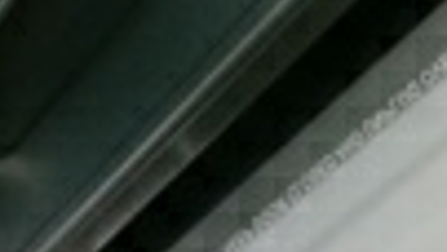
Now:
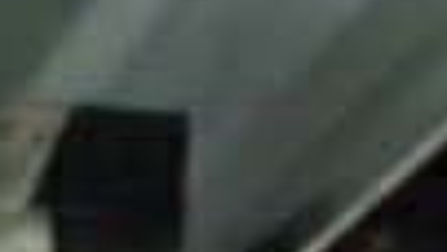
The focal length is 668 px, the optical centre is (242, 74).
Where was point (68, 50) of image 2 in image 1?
out of view
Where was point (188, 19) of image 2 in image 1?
out of view
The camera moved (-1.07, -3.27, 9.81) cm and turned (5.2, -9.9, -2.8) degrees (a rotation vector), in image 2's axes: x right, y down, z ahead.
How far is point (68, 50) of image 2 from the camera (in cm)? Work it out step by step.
Same point in image 1: out of view, so can't triangulate
Depth by eye: about 10.1 cm
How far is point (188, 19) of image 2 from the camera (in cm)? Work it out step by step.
Same point in image 1: out of view, so can't triangulate
Depth by eye: about 8.2 cm
